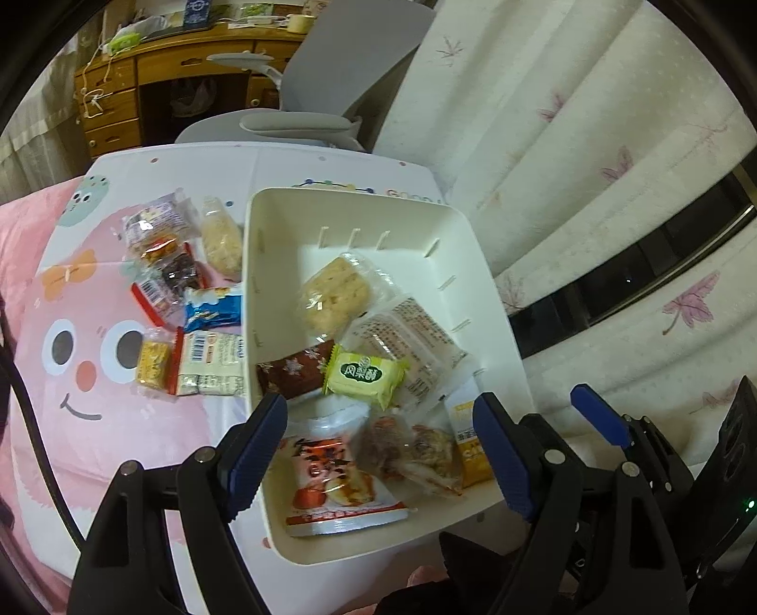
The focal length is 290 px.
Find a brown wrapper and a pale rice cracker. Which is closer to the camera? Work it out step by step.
Brown wrapper: at (293, 373), depth ≈ 24.8 cm
Pale rice cracker: at (333, 295), depth ≈ 29.1 cm
Compare the depths: 24.8 < 29.1
Closer: brown wrapper
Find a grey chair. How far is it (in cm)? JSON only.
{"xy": [303, 118], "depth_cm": 44.6}
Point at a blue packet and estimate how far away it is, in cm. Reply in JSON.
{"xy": [210, 309], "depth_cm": 25.2}
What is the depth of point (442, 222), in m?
0.35
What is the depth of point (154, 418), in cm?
20.7
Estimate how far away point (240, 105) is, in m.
1.09
